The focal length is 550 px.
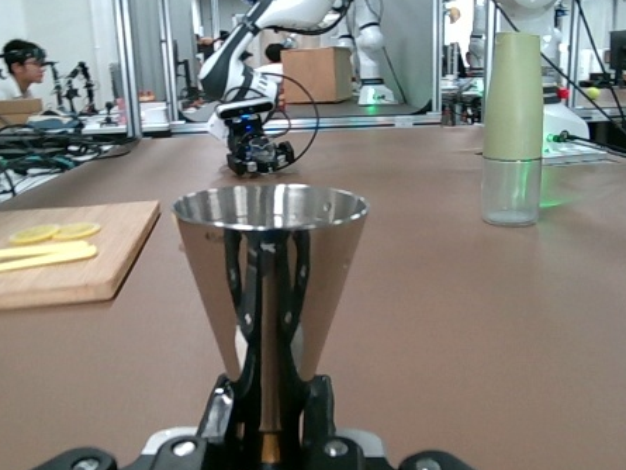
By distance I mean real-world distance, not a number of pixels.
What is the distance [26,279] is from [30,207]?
1.386ft

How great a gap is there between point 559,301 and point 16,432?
41.0 centimetres

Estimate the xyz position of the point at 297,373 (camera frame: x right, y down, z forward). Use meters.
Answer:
(-0.004, 0.031, 0.126)

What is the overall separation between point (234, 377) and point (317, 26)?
1.076 m

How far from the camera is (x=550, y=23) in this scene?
1.006 meters

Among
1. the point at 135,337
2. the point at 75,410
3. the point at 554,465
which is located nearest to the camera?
the point at 554,465

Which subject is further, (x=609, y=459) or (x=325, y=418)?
(x=609, y=459)

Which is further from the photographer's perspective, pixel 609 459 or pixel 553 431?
pixel 553 431

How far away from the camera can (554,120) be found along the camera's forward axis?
1077 millimetres

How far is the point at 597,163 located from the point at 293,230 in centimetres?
111.3

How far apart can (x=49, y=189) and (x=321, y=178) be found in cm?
51.4

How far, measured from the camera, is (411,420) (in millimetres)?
318

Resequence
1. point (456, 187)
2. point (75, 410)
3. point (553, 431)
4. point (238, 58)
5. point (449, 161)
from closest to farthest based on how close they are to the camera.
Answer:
1. point (553, 431)
2. point (75, 410)
3. point (456, 187)
4. point (238, 58)
5. point (449, 161)

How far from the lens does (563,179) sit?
3.047 ft

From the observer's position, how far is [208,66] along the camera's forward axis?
1069 mm

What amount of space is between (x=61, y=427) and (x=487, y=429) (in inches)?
9.62

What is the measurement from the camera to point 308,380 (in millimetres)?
131

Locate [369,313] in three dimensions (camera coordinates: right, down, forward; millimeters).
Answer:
(46, 64, 456)

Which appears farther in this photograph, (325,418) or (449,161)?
(449,161)

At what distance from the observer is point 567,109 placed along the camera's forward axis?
109.7 centimetres

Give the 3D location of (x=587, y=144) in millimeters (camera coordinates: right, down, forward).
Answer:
(529, -176, 1044)

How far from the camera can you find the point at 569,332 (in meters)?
0.411

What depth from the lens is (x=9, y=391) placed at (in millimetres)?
359
